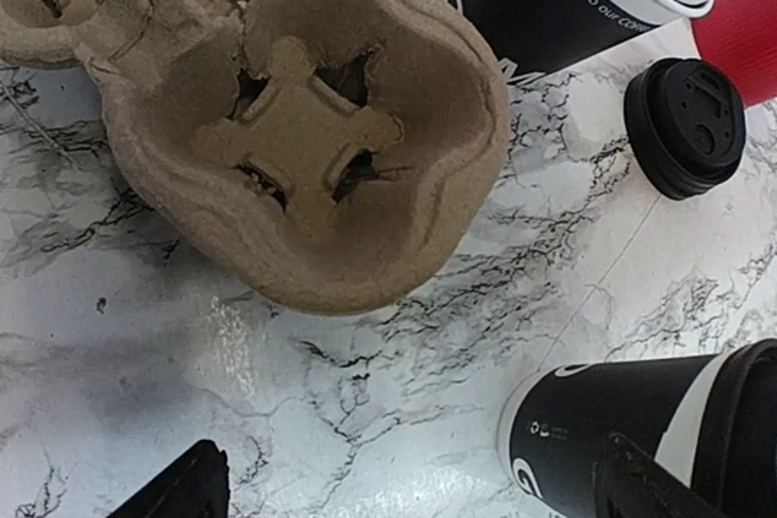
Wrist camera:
To reach the brown pulp cup carrier at pixel (307, 112), which way would the black lid at pixel (683, 107) need to slide across the image, right or left?
(A) right
(B) left
(B)

If the gripper has to get away from the black lid at pixel (683, 107), which way should it move vertically in the image, down or up?
(A) down
(B) up
(A)

With respect to the black lid at pixel (683, 107), where is the brown pulp cup carrier at pixel (307, 112) in depth from the camera: farther or closer?
(A) farther
(B) closer
(B)

